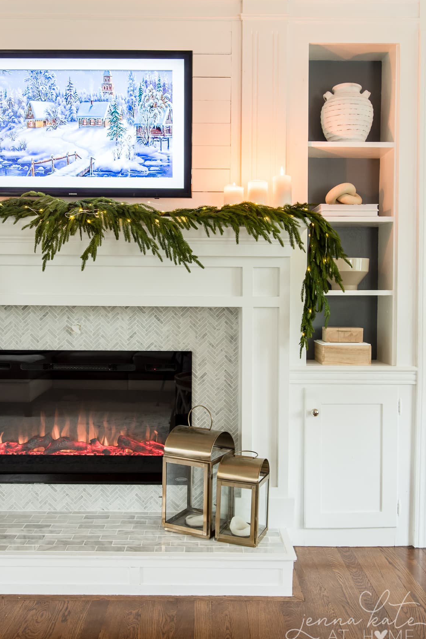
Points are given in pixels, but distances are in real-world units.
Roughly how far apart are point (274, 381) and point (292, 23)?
1.67 metres

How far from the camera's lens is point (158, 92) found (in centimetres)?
222

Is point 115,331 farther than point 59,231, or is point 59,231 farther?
point 115,331

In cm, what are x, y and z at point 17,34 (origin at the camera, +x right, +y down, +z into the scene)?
(-90, -132, 220)

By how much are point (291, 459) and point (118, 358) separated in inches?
37.8

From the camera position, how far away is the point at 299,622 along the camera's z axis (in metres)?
1.74

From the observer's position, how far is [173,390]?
7.58 feet

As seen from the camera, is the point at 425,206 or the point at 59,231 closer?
the point at 59,231

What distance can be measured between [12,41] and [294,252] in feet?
5.34

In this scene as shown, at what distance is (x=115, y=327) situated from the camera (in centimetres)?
229

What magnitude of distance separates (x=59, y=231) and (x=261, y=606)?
1.67m

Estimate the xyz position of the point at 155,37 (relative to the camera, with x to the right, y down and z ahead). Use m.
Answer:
(-0.26, -1.31, 2.21)

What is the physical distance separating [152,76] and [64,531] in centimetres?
209

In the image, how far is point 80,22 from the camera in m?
2.20

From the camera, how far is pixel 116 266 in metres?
2.07

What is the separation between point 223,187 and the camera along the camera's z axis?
88.6 inches

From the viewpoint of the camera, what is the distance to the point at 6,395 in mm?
2324

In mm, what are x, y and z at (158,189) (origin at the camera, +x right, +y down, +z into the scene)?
(-255, -608, 2235)

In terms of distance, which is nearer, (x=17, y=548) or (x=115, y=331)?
(x=17, y=548)

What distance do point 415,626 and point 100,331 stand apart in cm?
174

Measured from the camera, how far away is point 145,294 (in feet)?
6.86
